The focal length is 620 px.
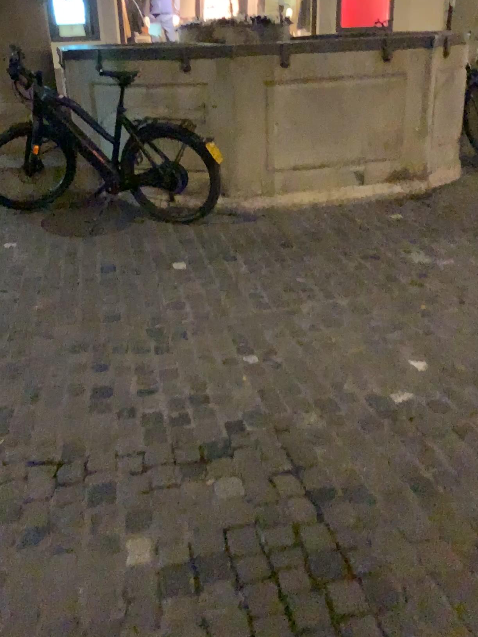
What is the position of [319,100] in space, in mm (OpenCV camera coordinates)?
(550, -1491, 4233)

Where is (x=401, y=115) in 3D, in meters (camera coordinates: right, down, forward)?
(1.16, -1.46, 4.45)

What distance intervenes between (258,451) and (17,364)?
119 centimetres

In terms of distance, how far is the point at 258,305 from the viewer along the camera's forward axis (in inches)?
123

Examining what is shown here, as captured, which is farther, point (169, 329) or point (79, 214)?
point (79, 214)

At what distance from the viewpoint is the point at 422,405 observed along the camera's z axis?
7.54 ft

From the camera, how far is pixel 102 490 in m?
1.90

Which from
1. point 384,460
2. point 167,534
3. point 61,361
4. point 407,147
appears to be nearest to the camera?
point 167,534

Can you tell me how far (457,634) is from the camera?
4.65ft

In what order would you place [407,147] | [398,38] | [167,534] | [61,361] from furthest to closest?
[407,147] > [398,38] > [61,361] > [167,534]

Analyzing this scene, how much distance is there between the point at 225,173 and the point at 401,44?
1500 mm

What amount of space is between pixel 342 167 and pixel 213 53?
119cm

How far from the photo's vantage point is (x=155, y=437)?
2148 mm

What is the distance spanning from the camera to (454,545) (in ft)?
5.46

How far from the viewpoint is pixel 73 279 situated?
345 centimetres

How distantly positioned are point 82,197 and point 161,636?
12.4 feet

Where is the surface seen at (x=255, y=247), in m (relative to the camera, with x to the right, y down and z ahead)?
(0.10, -0.44, 3.84)

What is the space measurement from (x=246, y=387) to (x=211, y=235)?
71.1 inches

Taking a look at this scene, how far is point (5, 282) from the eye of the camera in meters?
3.43

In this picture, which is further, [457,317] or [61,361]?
[457,317]

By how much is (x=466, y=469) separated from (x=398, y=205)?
2939 mm

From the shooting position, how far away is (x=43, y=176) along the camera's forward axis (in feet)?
15.3

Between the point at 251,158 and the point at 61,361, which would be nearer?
the point at 61,361
